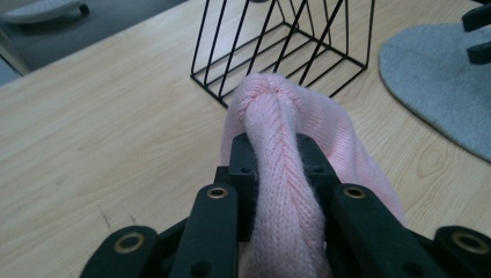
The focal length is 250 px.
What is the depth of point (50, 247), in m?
0.231
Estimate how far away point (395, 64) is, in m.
0.347
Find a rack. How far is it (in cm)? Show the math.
Position in the image: (302, 43)
Edges: (195, 53), (368, 53)
Size in pixels = 368 - 195 = 173 px
Physical size ~ 26.0 cm
Distance = focal length * physical size / size in pixels = 250 * 26.0 / 173 = 37.6 cm
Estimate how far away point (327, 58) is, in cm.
36.5
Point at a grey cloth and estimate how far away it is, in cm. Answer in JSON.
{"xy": [440, 85], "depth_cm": 32.4}
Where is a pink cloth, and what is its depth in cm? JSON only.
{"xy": [277, 110], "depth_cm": 9.8}
